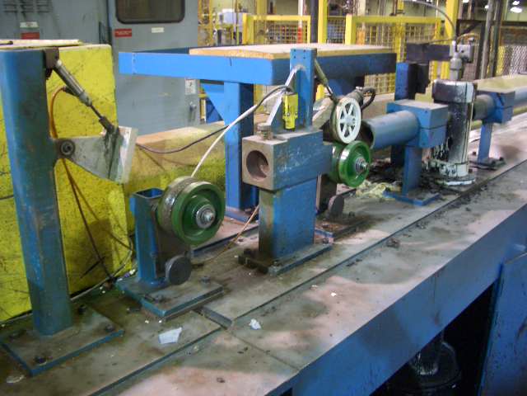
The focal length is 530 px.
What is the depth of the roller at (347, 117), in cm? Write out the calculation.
Edge pixels: (345, 96), (345, 144)
Actual size ~ 19.7 cm
Apparent size = 144 - 96 = 48 px
Distance = focal length * actual size / apparent size = 530 * 19.7 / 48 = 217.5 cm
